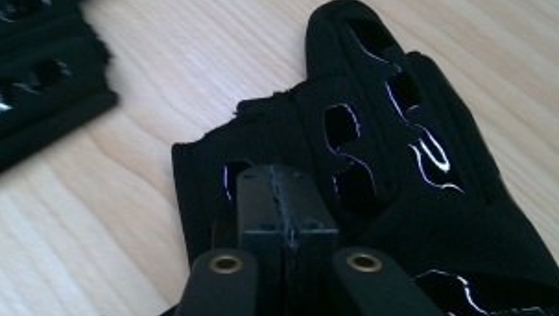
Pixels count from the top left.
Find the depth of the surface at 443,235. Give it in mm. It's roughly 100 mm from the lens.
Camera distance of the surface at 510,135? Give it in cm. Roughly 15 cm from the viewpoint.
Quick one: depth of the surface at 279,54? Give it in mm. About 151 mm.
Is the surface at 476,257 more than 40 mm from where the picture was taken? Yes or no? yes
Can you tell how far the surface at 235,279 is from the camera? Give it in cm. Its depth is about 6 cm.
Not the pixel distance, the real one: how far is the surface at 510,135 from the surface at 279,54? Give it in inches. I get 3 in.
